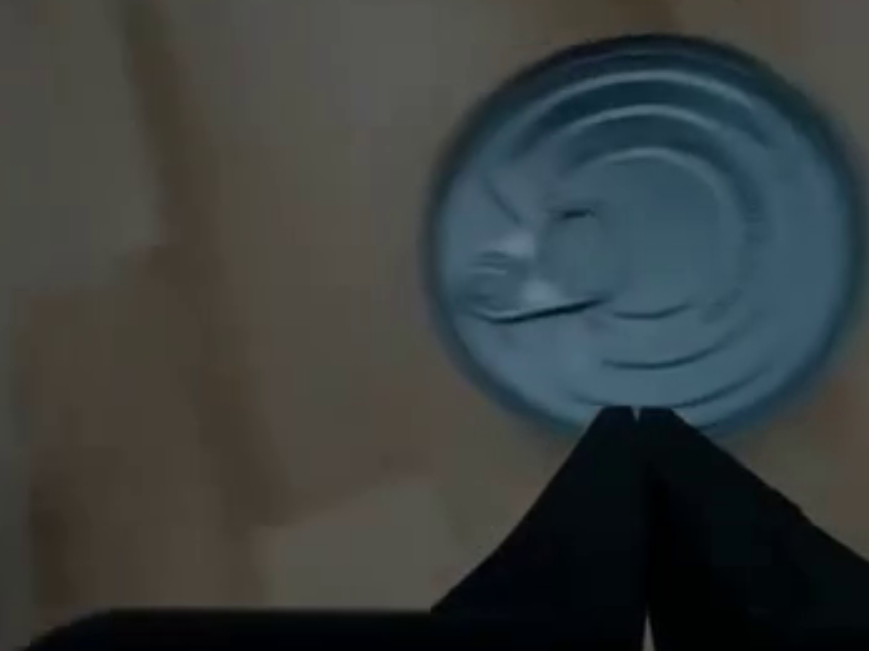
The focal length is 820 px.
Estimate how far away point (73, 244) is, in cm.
20.6
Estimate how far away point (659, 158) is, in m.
0.188
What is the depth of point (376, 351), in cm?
18.6
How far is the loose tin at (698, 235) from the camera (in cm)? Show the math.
Physical size ≈ 10.1 cm
Edges: (425, 219), (865, 246)
Size in the image = √((865 − 425)² + (246 − 219)²) = 441 px
Distance from the camera = focal length × physical size ÷ size in the image = 820 × 10.1 ÷ 441 = 18.8 cm
